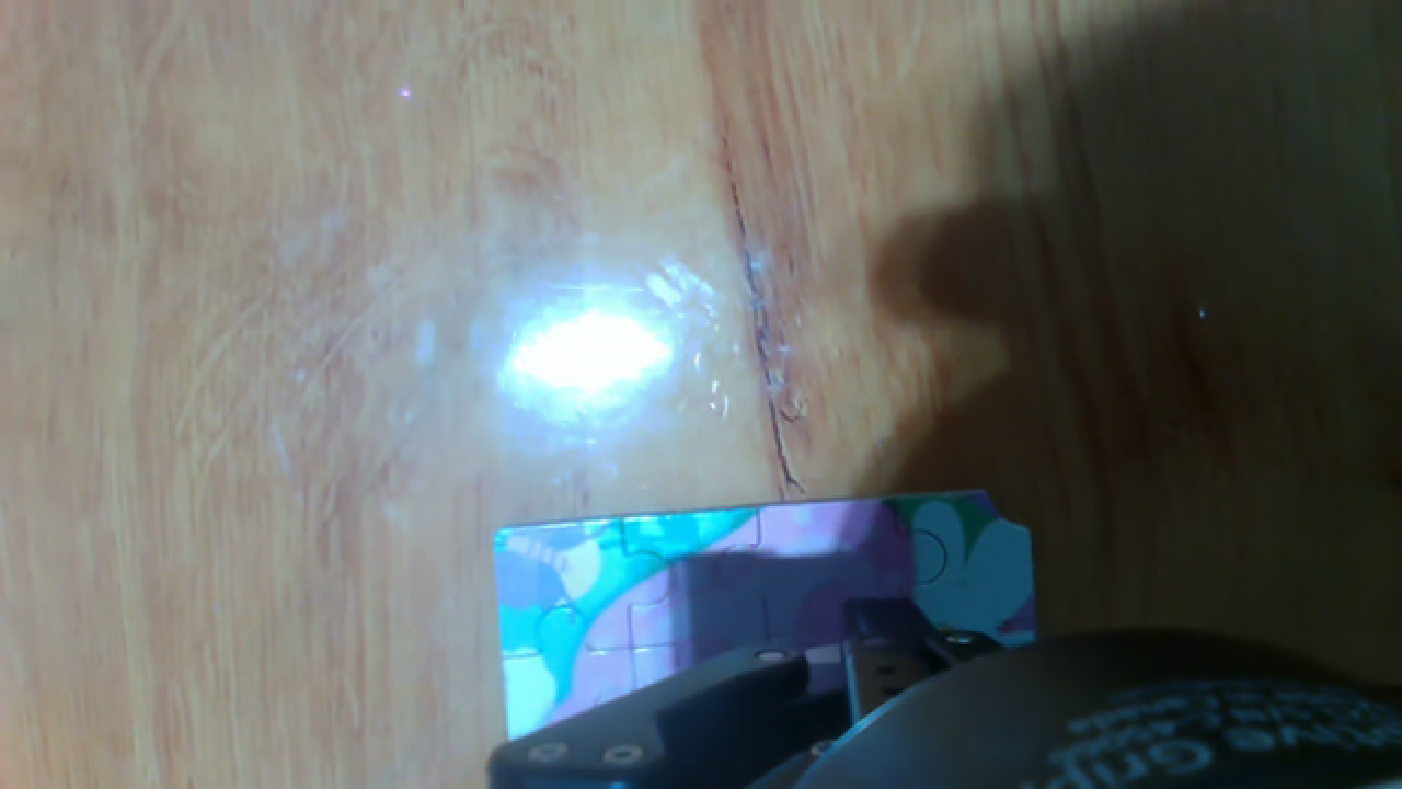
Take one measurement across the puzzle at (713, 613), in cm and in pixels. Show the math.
Physical span ≈ 12.0 cm
Edges: (502, 633), (1032, 585)
Span in pixels = √((1032 - 502)² + (633 - 585)²) = 532 px
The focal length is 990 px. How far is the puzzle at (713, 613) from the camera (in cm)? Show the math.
Distance from the camera = focal length × physical span / span in pixels = 990 × 12.0 / 532 = 22.3 cm
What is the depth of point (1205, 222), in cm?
21.9
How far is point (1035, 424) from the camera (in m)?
0.223
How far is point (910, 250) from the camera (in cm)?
22.1
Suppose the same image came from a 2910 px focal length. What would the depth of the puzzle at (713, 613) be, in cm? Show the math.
Distance from the camera = focal length × physical span / span in pixels = 2910 × 12.0 / 532 = 65.6 cm
